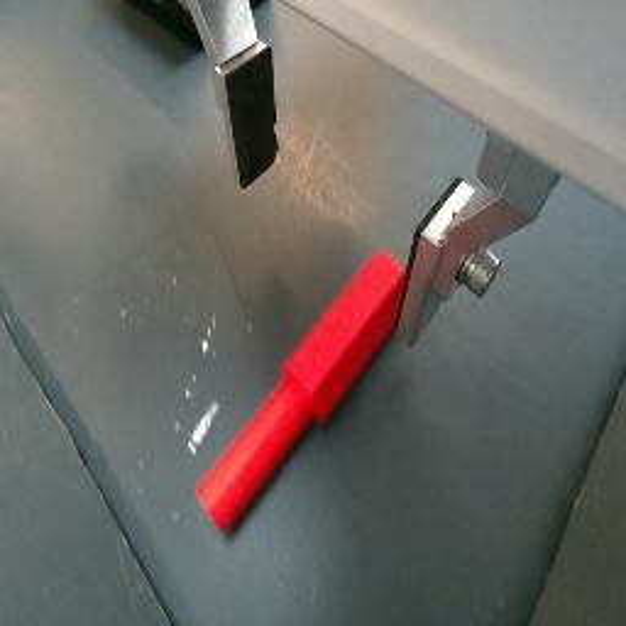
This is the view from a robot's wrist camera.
Say whether the spot at [275, 382] is located less than 8.7 cm from the camera that shot this. Answer in JSON.
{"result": false}
The spot at [355, 517] — depth in centimeters? Answer in JSON.
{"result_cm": 13.7}
Need depth of the spot at [502, 563] from the camera. I need it in centimeters. Answer in JSON.
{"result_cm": 12.8}
